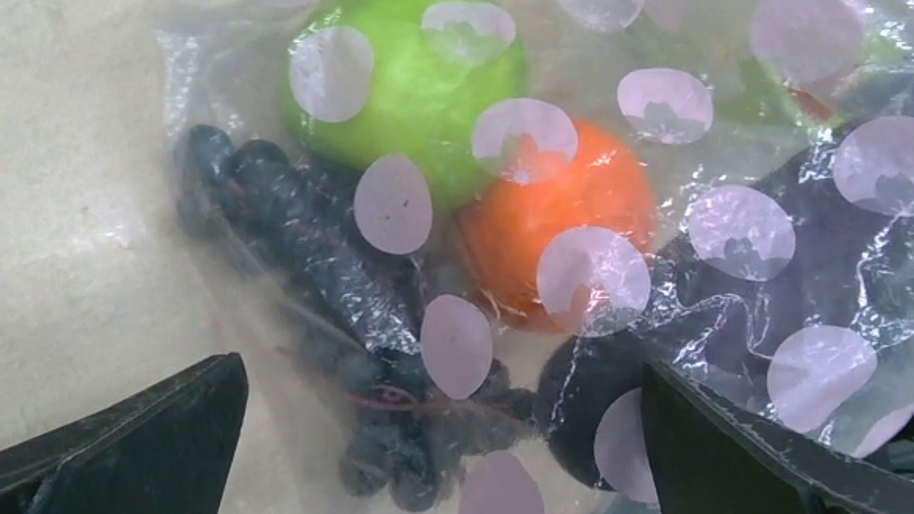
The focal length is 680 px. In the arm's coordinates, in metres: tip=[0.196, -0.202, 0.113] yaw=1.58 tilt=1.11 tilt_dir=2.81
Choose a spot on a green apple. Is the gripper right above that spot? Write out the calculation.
Green apple: pixel (403, 53)
Going straight down, the gripper lands at: (296, 369)
Gap right in the image ≈ -0.001 m
Gap up in the image ≈ 0.080 m
Image right, in the arm's axes = (cos(yaw), sin(yaw)) = (cos(1.58), sin(1.58)) = (-0.009, 1.000)
Image up, in the arm's axes = (-sin(yaw), cos(yaw)) = (-1.000, -0.009)
Move = gap right * image right + gap up * image up = -0.001 * (-0.009, 1.000) + 0.080 * (-1.000, -0.009) = (-0.080, -0.002) m
New position = tip + move = (0.196, -0.202) + (-0.080, -0.002) = (0.116, -0.204) m
Distance to move = sqrt((-0.080)^2 + (-0.002)^2) = 0.080 m
Lined up (within 0.02 m)? 0.080 >= 0.02, so no
